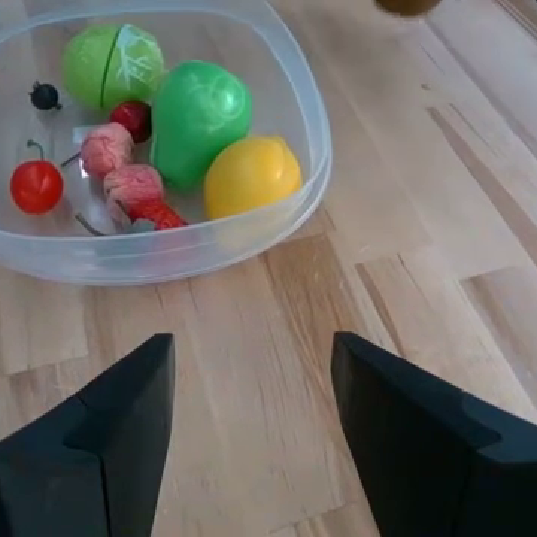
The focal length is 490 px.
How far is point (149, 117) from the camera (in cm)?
25.1
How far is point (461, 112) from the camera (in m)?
0.297
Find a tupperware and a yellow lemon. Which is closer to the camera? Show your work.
Tupperware: pixel (93, 258), depth: about 18.6 cm
Yellow lemon: pixel (252, 178), depth: about 21.3 cm
Depths: 18.6 < 21.3
Answer: tupperware
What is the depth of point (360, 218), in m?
0.253
